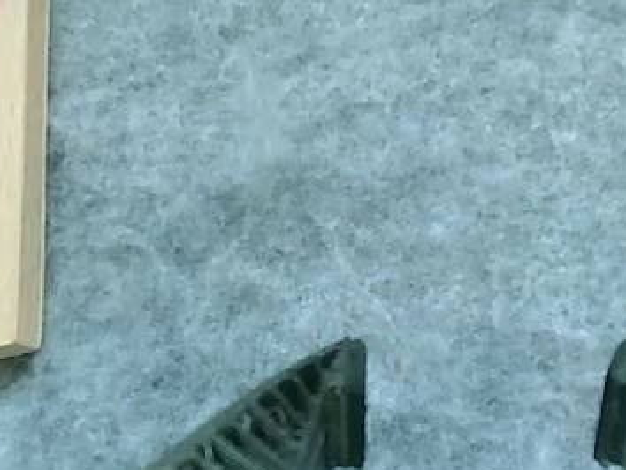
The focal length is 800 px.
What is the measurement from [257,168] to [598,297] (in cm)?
7.7

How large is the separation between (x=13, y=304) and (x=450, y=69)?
10.4 cm

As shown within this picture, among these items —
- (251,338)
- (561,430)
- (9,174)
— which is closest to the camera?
(561,430)

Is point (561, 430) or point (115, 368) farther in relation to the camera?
point (115, 368)

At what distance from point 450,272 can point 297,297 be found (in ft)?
0.104

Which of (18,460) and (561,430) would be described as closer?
(561,430)

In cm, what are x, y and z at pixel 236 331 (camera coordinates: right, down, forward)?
(-1.5, 2.0, 16.7)

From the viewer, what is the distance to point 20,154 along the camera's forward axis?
187 mm

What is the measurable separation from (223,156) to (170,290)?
0.032 metres

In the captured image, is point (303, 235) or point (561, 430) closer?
point (561, 430)

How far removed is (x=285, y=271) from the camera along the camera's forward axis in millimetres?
168

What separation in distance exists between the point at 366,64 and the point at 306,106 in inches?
0.65

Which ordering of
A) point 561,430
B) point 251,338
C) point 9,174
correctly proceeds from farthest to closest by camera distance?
point 9,174 → point 251,338 → point 561,430

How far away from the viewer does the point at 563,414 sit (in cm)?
14.3

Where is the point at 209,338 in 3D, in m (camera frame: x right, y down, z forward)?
(-0.021, 0.021, 0.168)

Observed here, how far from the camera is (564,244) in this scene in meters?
0.152

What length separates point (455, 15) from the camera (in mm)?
175

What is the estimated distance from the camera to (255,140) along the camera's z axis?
7.06 inches

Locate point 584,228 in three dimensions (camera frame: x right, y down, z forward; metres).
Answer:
(0.053, -0.001, 0.152)

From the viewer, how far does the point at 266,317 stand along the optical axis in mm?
166

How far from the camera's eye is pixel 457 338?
0.501 feet

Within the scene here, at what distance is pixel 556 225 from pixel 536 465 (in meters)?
0.046

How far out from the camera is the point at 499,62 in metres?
0.168
